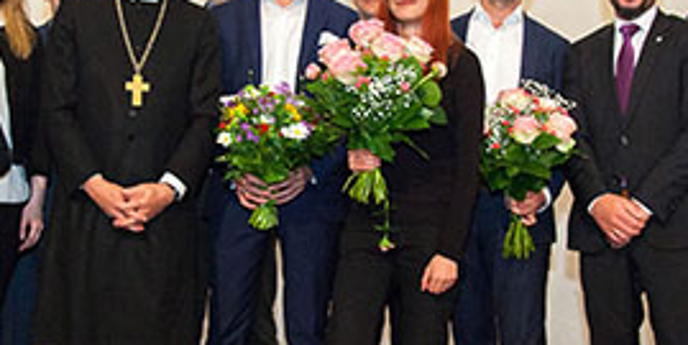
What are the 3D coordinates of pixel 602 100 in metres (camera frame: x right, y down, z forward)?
(0.83, -0.23, 3.94)

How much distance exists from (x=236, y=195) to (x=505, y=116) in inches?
36.7

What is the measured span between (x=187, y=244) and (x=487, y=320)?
107 cm

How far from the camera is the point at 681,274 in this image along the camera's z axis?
3.77m

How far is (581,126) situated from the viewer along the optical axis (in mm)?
3980

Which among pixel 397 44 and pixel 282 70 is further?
pixel 282 70

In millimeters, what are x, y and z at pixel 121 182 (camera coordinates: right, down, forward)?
(-690, 32, 3693)

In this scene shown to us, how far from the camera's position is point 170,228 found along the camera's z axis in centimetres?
371

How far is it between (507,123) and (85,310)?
1419 millimetres

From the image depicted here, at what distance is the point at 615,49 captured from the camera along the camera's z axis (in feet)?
13.1

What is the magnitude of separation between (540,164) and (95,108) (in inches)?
54.9

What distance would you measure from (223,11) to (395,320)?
1.31 m

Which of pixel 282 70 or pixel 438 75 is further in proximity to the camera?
pixel 282 70

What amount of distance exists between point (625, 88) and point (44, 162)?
78.0 inches

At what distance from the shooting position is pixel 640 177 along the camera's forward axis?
383 cm

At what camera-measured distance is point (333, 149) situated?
12.8 feet

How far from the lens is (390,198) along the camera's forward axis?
367 cm

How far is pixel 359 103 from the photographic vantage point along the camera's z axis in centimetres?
346

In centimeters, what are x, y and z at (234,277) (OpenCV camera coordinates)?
(-37, 36, 406)

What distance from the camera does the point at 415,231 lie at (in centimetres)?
361
